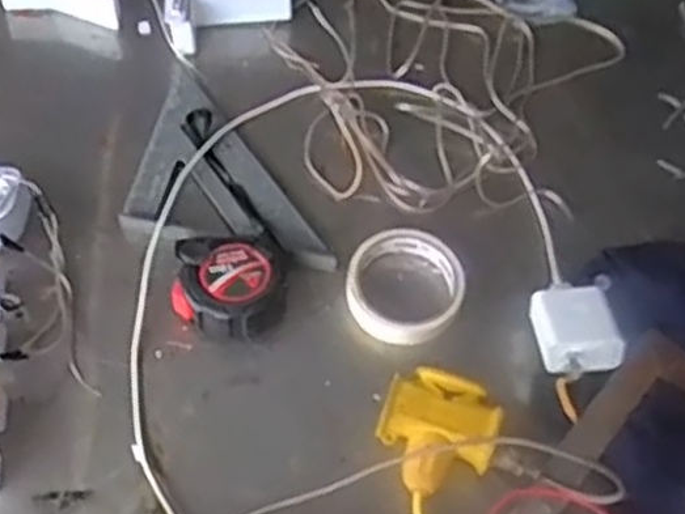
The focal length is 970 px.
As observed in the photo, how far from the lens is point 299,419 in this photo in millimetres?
745

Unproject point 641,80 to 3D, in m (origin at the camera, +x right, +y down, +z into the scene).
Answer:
(0.281, -0.167, 0.923)

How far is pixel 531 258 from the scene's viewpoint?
2.689 ft

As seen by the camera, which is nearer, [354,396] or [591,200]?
[354,396]

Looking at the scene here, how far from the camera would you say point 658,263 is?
755mm

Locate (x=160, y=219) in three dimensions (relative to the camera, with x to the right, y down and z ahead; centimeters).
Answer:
(-14.9, -3.1, 78.8)

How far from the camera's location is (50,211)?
0.784 m

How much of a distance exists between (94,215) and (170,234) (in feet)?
0.238

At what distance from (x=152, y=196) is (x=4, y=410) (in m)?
0.210

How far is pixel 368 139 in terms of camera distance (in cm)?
82.8

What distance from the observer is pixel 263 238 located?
0.796 metres

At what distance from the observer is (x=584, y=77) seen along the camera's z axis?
91.4 cm

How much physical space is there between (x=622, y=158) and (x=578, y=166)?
0.047 m

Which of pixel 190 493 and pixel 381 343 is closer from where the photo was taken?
pixel 190 493

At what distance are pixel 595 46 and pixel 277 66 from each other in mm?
308

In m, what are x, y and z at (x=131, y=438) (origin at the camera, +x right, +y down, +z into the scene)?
(-0.153, 0.132, 0.705)

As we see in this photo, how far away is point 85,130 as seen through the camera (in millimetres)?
834

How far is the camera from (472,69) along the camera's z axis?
90.4cm

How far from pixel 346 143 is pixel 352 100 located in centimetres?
5.4

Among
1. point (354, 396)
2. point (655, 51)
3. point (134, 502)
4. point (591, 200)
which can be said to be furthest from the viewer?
point (655, 51)

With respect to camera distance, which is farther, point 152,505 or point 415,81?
point 415,81

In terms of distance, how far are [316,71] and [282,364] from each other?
0.954ft

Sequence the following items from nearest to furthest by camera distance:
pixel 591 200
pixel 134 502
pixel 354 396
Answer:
pixel 134 502 → pixel 354 396 → pixel 591 200
